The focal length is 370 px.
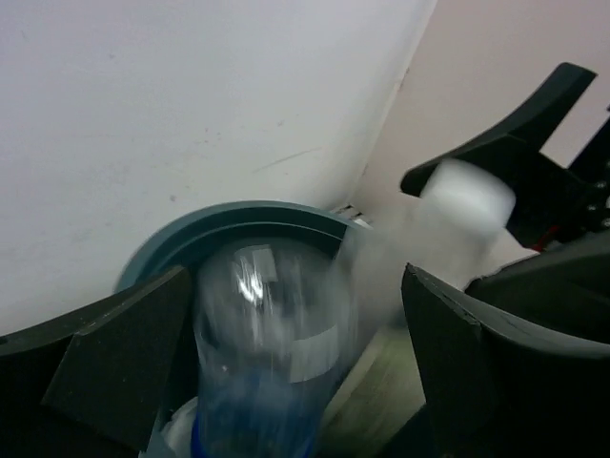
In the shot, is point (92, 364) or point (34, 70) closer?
point (92, 364)

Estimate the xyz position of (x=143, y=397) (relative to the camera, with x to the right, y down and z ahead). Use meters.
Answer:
(-0.049, 0.050, 0.111)

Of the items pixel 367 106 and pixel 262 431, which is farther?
pixel 367 106

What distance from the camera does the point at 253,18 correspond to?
0.380 metres

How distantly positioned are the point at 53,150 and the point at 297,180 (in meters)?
0.399

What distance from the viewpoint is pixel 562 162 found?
63.7 centimetres

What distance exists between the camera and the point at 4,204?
0.971 ft

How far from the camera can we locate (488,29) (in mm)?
626

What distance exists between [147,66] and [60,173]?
11.8 cm

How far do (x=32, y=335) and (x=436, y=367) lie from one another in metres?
0.104

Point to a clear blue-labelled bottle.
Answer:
[267,353]

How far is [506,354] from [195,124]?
393 millimetres

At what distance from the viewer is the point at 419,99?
733 mm

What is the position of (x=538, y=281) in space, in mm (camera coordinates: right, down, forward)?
(93, 21, 149)

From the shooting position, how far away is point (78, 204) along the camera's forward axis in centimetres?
34.8

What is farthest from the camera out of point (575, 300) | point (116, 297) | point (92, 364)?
point (575, 300)

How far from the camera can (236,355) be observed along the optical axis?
0.227 m

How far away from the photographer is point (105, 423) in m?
0.090
